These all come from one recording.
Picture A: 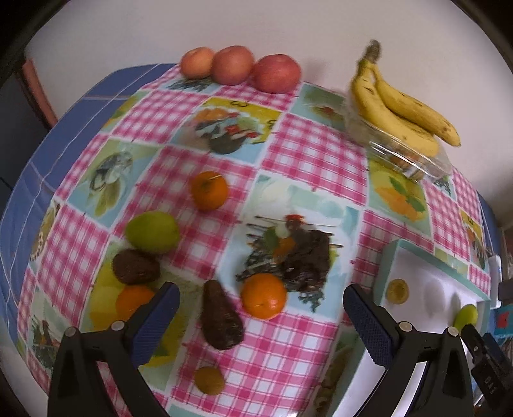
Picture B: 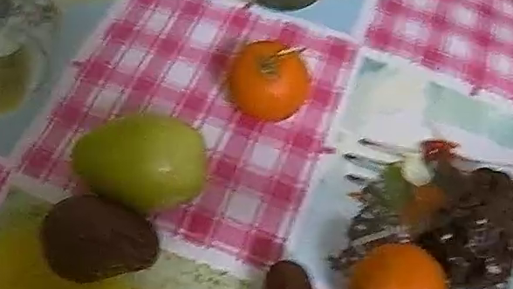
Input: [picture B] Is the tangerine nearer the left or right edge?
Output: Right.
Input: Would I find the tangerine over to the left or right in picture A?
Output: Left.
